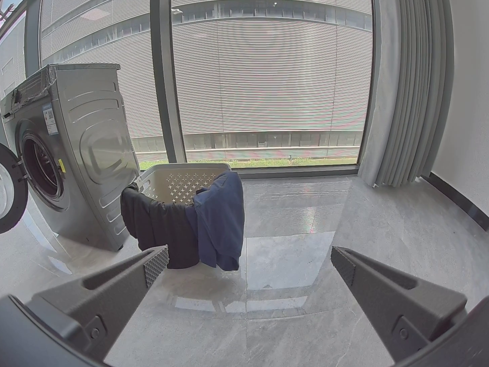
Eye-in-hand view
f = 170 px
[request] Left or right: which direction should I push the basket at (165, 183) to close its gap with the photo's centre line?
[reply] Right
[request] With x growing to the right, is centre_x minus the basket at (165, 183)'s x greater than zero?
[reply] Yes
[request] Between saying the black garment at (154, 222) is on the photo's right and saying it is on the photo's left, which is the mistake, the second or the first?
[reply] The first
